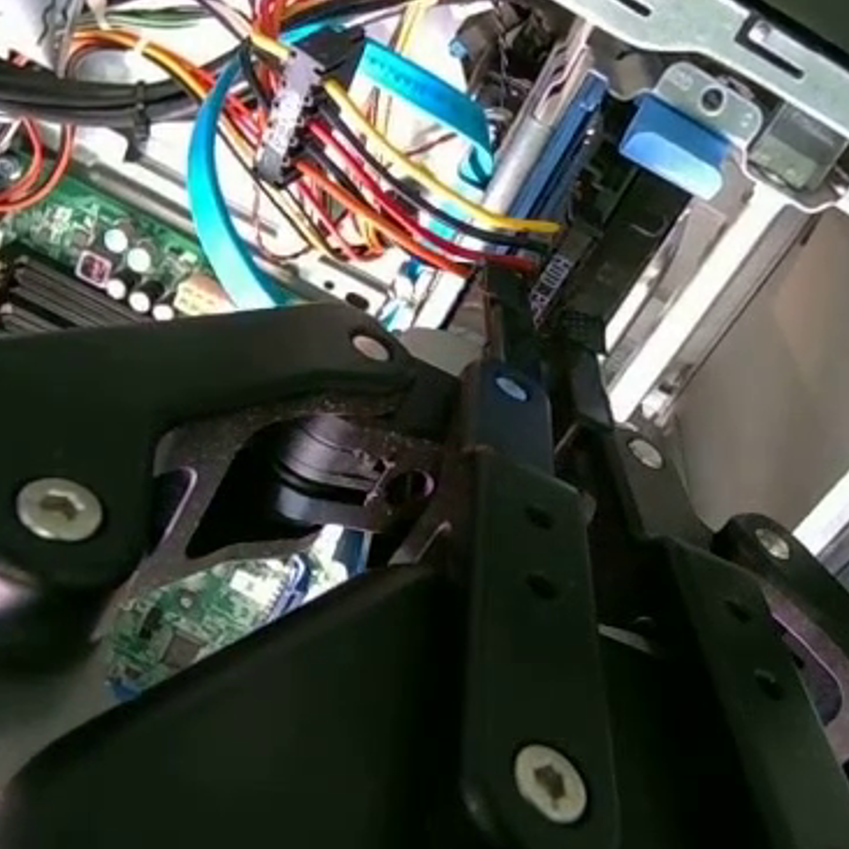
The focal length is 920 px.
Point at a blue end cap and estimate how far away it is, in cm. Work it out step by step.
Pixel: (664, 142)
Endpoints: (632, 122), (723, 173)
Apparent size = √((723 - 632)² + (173 - 122)²) = 104 px
Real size ≈ 1.6 cm
Depth = focal length · real size / apparent size = 920 · 1.6 / 104 = 14.2 cm
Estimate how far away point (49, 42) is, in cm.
25.2
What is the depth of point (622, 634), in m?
0.097
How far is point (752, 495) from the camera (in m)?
0.243
